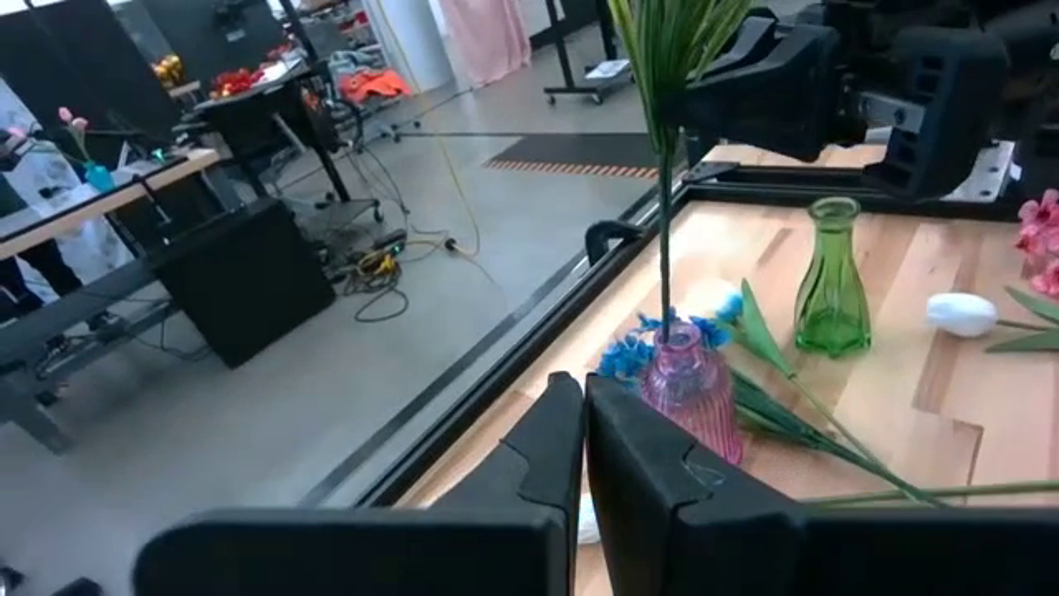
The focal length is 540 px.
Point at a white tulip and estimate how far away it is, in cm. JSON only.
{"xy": [962, 313], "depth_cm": 41.7}
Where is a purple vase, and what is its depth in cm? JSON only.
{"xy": [689, 378], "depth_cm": 34.1}
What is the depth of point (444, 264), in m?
2.771
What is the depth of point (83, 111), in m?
2.946
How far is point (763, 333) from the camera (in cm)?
46.5
